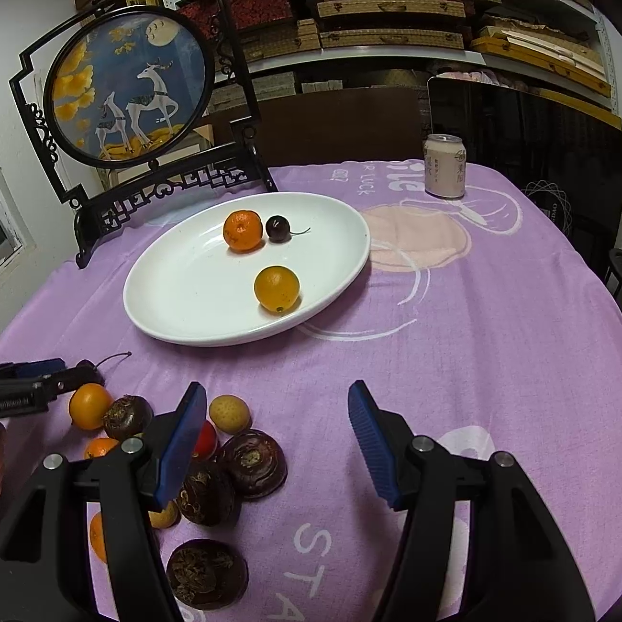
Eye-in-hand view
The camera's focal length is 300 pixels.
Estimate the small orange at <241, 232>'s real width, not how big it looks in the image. 4.3cm
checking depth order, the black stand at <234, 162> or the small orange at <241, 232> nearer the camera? The small orange
